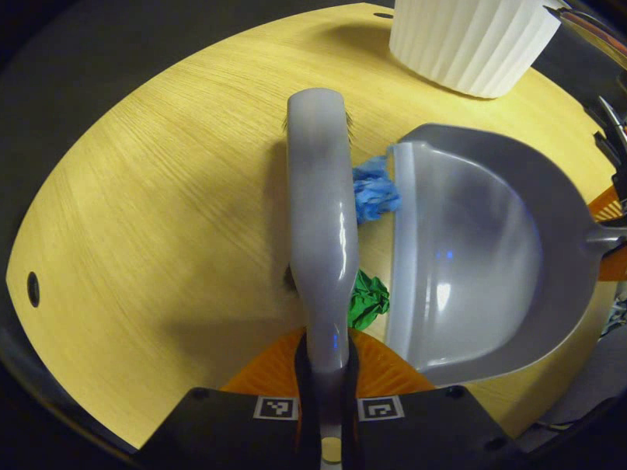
Distance from camera: which is greater, the wooden desktop seen at (157, 217) or the small grey broom seen at (319, 209)? Use a full sentence.
Between the wooden desktop seen at (157, 217) and the small grey broom seen at (319, 209), the more distant from the lens is the wooden desktop.
Give me the depth of the grey dustpan seen at (484, 248). Use a full sentence.
The z-distance from the camera to the grey dustpan seen at (484, 248) is 17.2 centimeters.
Which is farther from the spot the photo was taken from, the spot at pixel (182, 288) or the spot at pixel (213, 135)? Use a full sentence.
Between the spot at pixel (182, 288) and the spot at pixel (213, 135), the more distant from the lens is the spot at pixel (213, 135).
Can you estimate how far the grey dustpan seen at (484, 248) is from the small grey broom seen at (319, 209)? Use a full sentence.
The direct distance between the small grey broom seen at (319, 209) and the grey dustpan seen at (484, 248) works out to 15.4 centimeters.
